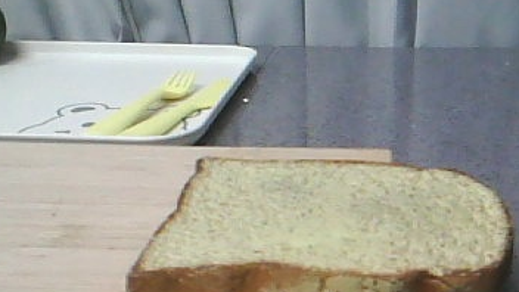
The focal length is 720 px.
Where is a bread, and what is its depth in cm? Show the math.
Position in the image: (331, 241)
Endpoints: (154, 236), (513, 242)
Size in the image = √((513 − 154)² + (242 − 236)²) = 359 px
Physical size ≈ 13.9 cm
Distance from the camera = focal length × physical size ÷ size in the image = 720 × 13.9 ÷ 359 = 27.9 cm
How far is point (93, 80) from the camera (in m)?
0.616
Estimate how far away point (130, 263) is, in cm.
30.2
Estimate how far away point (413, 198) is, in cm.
31.6
